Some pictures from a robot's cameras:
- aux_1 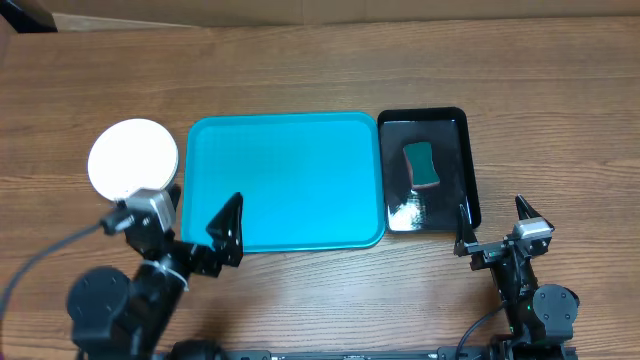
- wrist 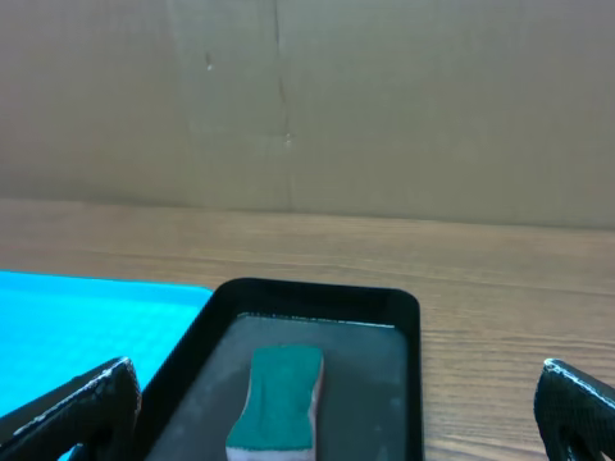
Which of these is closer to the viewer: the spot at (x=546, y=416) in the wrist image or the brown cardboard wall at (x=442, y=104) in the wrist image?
The spot at (x=546, y=416) in the wrist image
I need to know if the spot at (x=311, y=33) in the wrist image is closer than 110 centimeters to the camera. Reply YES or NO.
YES
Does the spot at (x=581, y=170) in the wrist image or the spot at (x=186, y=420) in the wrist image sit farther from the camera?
The spot at (x=581, y=170) in the wrist image
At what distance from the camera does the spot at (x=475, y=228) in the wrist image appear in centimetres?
Roughly 57.9 centimeters
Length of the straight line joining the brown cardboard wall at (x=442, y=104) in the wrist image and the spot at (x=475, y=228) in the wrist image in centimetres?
Roughly 18.1 centimeters
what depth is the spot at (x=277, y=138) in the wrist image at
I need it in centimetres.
Roughly 60.9 centimeters
